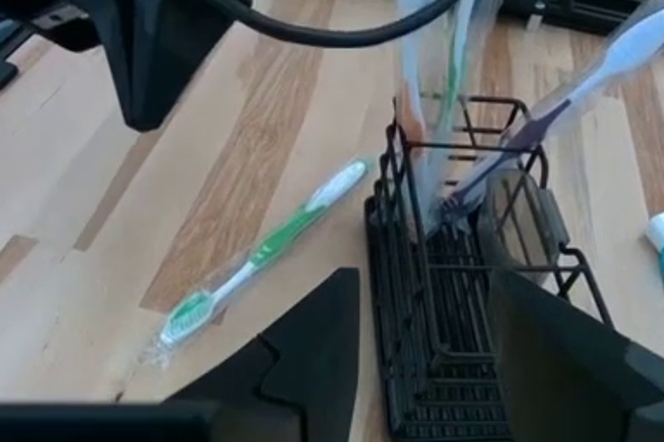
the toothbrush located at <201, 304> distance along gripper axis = 173 mm.
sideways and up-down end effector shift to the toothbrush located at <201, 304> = Left 105 mm / down 109 mm.
